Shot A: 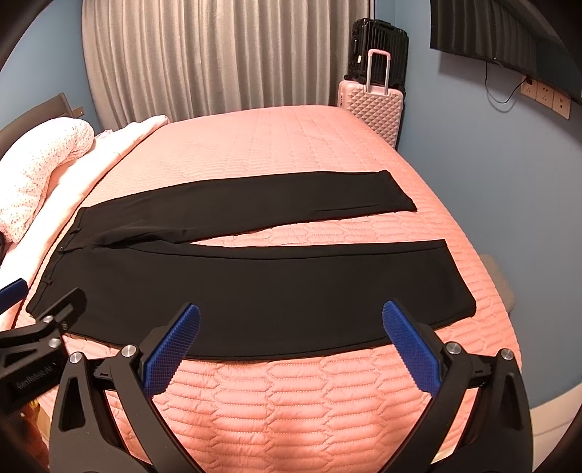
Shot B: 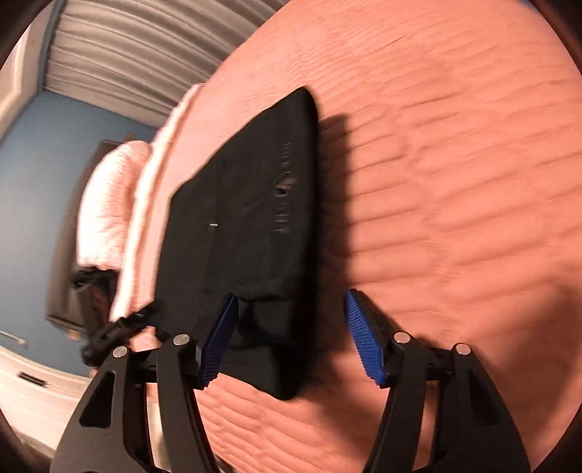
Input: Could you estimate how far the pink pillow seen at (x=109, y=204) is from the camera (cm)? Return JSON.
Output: {"answer_cm": 91}
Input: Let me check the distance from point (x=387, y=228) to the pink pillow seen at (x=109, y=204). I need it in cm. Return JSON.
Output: {"answer_cm": 133}
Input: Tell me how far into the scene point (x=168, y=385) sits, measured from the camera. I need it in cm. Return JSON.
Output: {"answer_cm": 5}
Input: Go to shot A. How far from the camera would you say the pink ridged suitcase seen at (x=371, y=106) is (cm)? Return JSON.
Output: {"answer_cm": 127}
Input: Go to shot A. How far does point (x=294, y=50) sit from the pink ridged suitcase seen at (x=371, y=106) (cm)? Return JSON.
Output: {"answer_cm": 75}
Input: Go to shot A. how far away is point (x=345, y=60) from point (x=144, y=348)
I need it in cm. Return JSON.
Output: {"answer_cm": 192}
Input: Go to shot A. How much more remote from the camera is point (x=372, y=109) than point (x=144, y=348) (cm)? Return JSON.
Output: {"answer_cm": 121}
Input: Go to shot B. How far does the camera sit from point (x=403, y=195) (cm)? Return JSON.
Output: {"answer_cm": 12}
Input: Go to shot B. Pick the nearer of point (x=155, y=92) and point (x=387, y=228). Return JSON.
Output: {"answer": "point (x=387, y=228)"}
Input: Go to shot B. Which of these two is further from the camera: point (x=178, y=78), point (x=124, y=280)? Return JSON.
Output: {"answer": "point (x=178, y=78)"}
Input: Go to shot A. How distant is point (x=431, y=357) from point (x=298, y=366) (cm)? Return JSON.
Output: {"answer_cm": 25}
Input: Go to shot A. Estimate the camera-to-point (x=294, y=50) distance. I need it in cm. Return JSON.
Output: {"answer_cm": 126}
